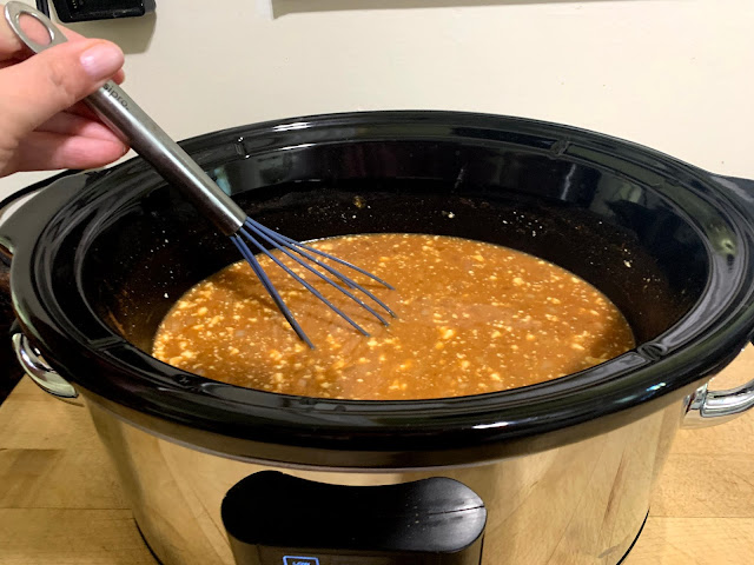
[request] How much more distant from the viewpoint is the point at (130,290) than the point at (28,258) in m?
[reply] Looks like 0.079m.
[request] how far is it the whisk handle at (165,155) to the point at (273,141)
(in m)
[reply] Roughly 0.115m.
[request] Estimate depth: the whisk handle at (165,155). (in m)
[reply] It's about 0.447m away.
